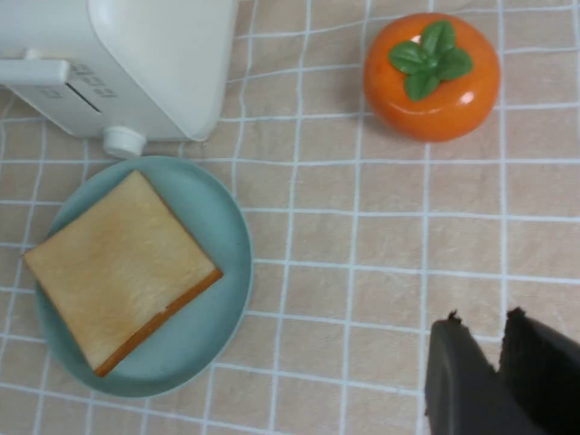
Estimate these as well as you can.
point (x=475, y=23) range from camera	409 millimeters
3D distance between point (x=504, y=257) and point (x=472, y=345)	280 millimeters
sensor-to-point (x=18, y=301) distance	468 millimeters
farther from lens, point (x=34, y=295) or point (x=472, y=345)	point (x=34, y=295)
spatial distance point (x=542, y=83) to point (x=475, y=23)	67 millimeters
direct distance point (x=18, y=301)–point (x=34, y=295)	16 millimeters
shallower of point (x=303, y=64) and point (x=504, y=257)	point (x=504, y=257)
